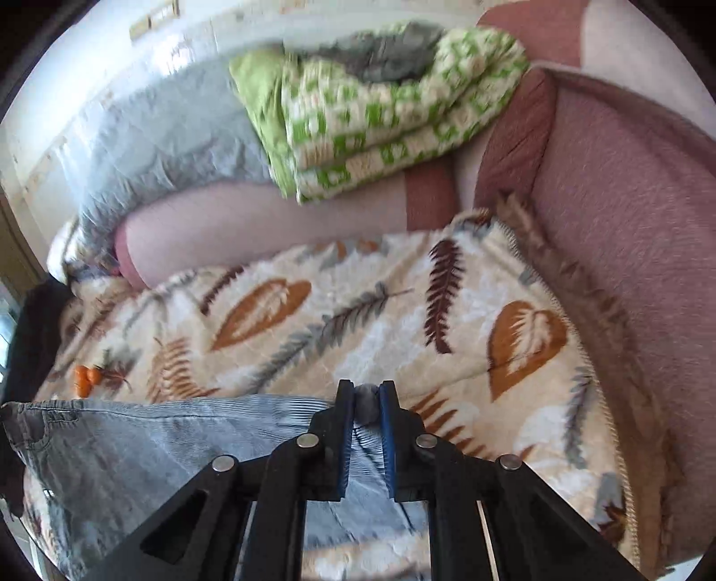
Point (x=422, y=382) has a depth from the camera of 28 cm.
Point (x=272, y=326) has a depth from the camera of 36 cm.
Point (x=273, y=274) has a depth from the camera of 45 cm.
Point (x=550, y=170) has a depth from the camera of 36 cm.
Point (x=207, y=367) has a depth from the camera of 32 cm.
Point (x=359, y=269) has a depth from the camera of 42 cm.
